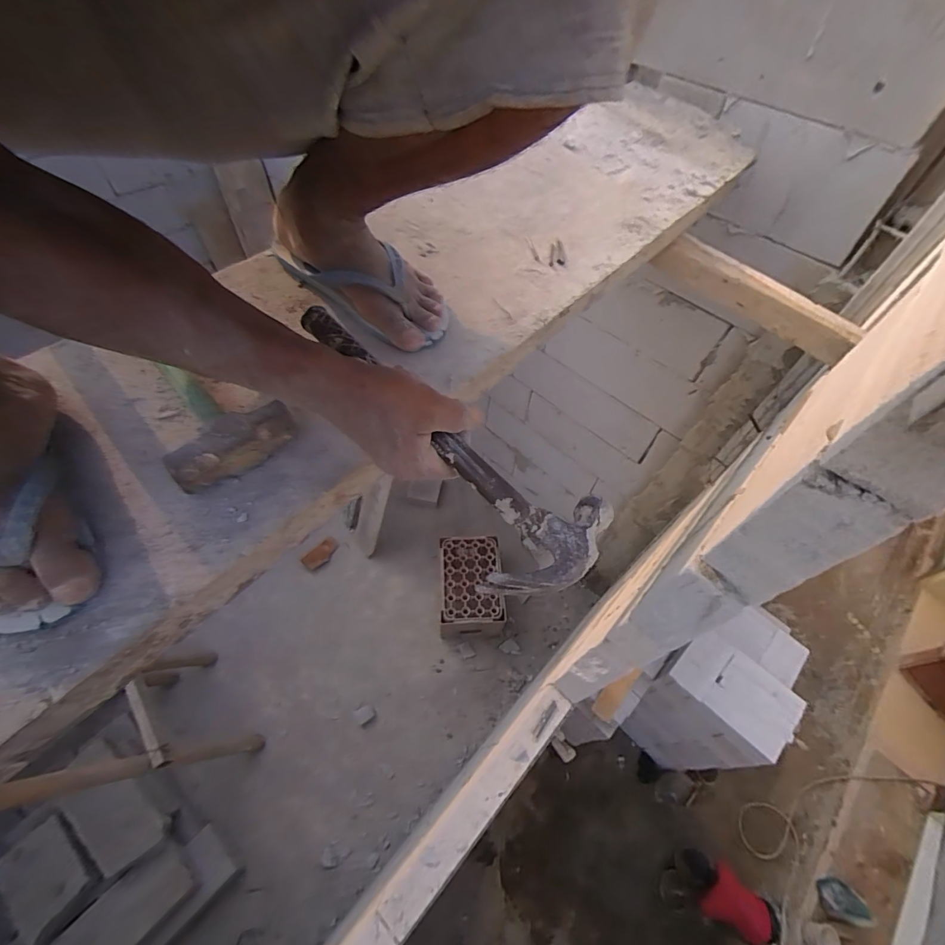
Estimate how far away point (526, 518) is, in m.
0.31
